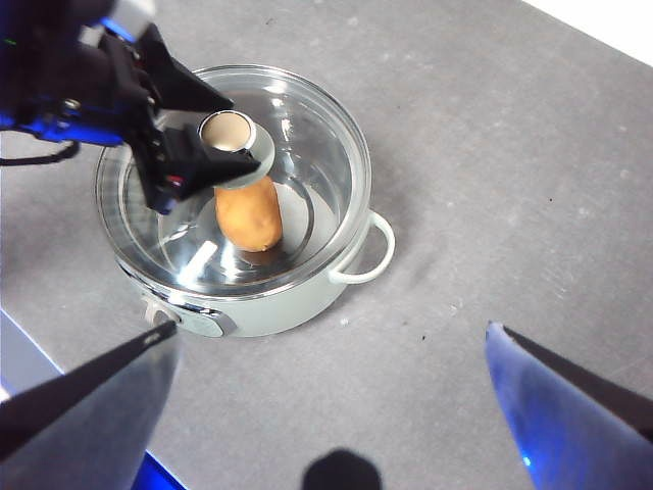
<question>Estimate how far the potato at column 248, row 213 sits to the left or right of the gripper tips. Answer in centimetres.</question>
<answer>Maybe 8.0 centimetres left.</answer>
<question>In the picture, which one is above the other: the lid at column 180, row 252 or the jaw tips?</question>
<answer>The lid at column 180, row 252 appears above the jaw tips in the picture.</answer>
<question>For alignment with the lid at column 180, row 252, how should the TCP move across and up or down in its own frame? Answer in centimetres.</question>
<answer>The gripper should go 15.2 centimetres left and 10.0 centimetres down.</answer>
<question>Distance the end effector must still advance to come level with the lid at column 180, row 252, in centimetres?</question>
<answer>It's 30.6 centimetres.</answer>
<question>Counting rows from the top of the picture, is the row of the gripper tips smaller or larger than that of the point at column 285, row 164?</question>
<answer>The row number is larger for the gripper tips.</answer>
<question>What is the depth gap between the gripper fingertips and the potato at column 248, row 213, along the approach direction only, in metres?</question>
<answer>Approximately 0.295 metres.</answer>
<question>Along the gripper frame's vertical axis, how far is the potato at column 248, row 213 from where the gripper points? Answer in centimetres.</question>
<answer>Shift 5.7 centimetres down.</answer>
